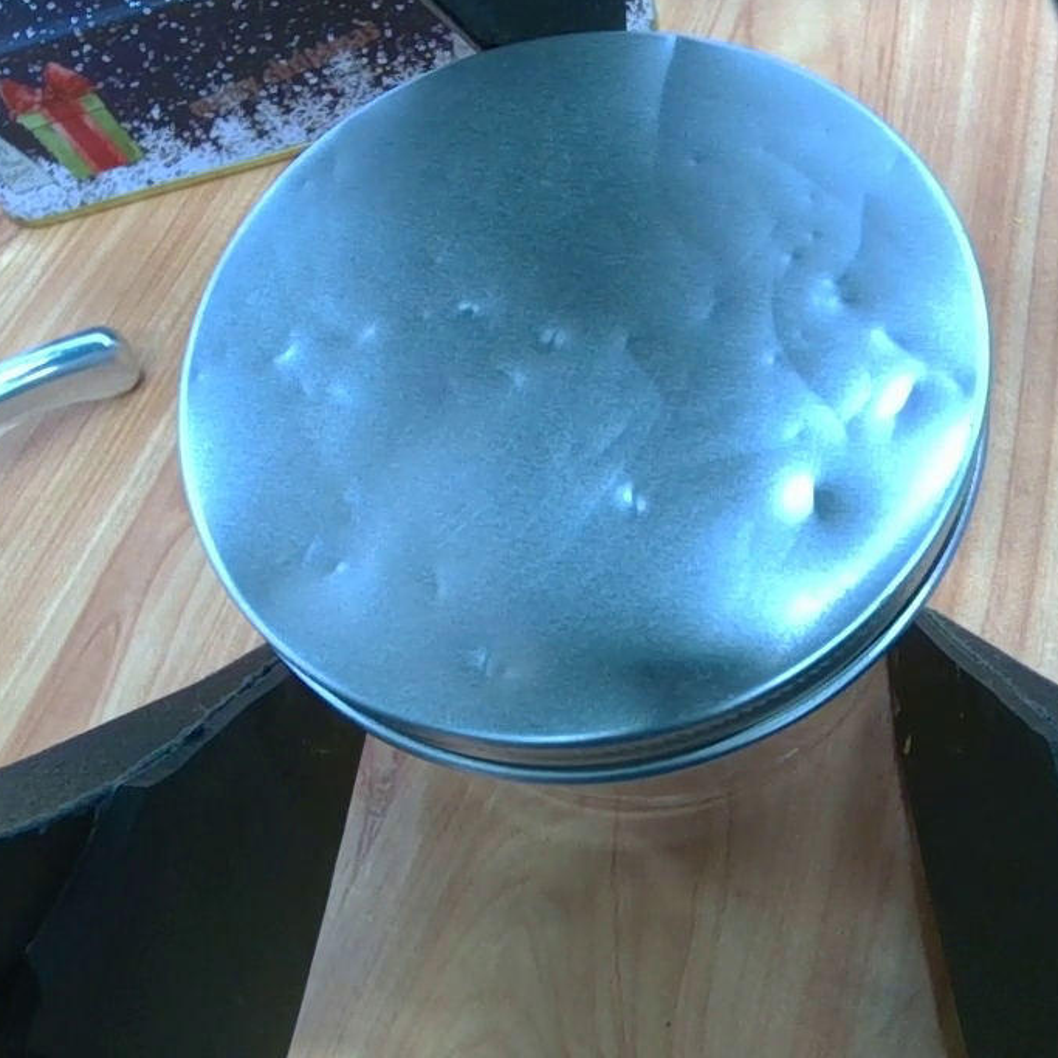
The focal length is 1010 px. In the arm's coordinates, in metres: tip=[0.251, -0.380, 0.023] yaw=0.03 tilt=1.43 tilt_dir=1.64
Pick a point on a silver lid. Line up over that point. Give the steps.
Silver lid: at (584, 370)
Going straight down, the gripper lands at: (632, 638)
Gap right in the image ≈ 0.010 m, after correcting for the viewing angle (in raw pixels, the point is left of the landing spot)
Gap up in the image ≈ -0.001 m
Image right, in the arm's axes = (cos(yaw), sin(yaw)) = (cos(0.03), sin(0.03)) = (1.000, 0.030)
Image up, in the arm's axes = (-sin(yaw), cos(yaw)) = (-0.030, 1.000)
Move = gap right × image right + gap up × image up = 0.010 × (1.000, 0.030) + (-0.001) × (-0.030, 1.000) = (0.010, -0.001) m
Target = tip + move = (0.251, -0.380) + (0.010, -0.001) = (0.261, -0.381) m
Distance to move = √(0.010² + (-0.001)²) = 0.010 m
Lined up before the move (within 0.02 m)? 0.010 < 0.02, so yes
